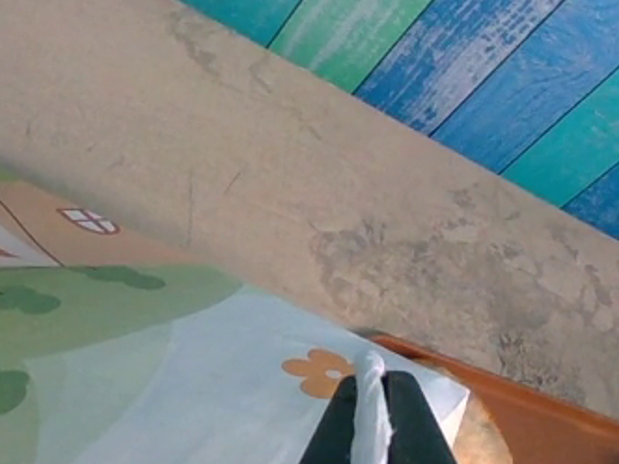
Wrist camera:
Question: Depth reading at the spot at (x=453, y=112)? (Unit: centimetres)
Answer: 70.4

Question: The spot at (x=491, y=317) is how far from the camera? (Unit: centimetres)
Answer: 60.1

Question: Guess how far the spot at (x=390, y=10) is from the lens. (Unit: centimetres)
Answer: 62.4

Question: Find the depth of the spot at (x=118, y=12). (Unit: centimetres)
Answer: 55.6

